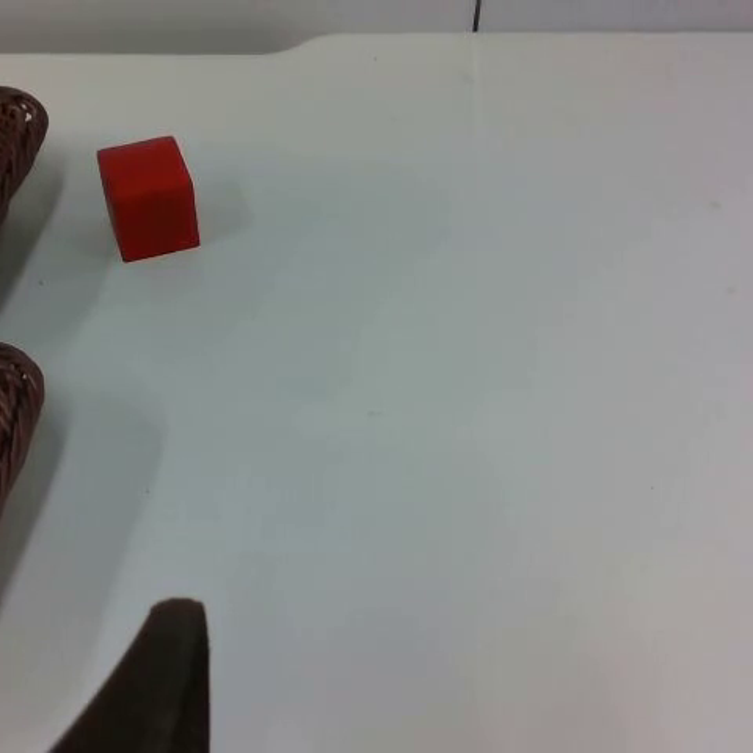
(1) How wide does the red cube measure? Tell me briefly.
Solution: Best guess: 51 mm.
